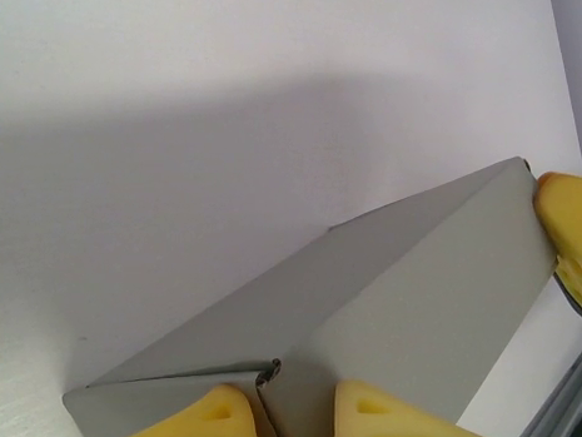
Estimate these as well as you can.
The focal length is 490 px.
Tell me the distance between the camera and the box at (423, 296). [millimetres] 128 mm
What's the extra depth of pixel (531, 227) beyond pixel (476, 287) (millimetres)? 35 mm
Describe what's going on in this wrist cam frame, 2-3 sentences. A grey, folded cardboard piece that looks like a box or part of one lies on a pale, plain surface. Two yellow gripper tips are at the bottom edge, right up against the cardboard. Another yellow object touches the cardboard's far end at the right edge of the frame.
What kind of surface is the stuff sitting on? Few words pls A plain, whitish flat surface
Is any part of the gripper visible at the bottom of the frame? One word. Yes
